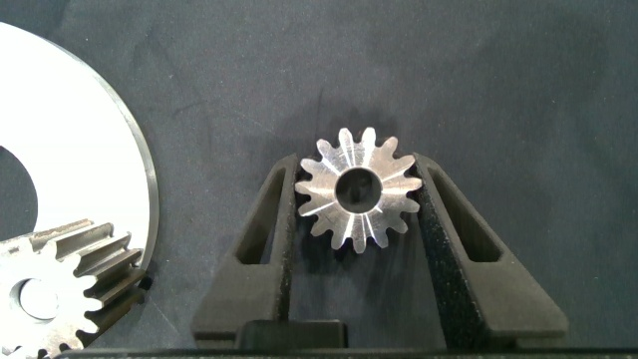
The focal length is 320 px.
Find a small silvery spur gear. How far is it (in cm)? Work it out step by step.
Position in the image: (357, 188)
Endpoints: (349, 238), (368, 128)
Span in the image = √((368 - 349)² + (238 - 128)²) = 112 px
Actual span ≈ 3.6 cm
Depth = focal length · actual span / span in the image = 320 · 3.6 / 112 = 10.3 cm
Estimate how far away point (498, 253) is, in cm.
7.8
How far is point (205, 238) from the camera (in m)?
0.13
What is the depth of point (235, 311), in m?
0.07
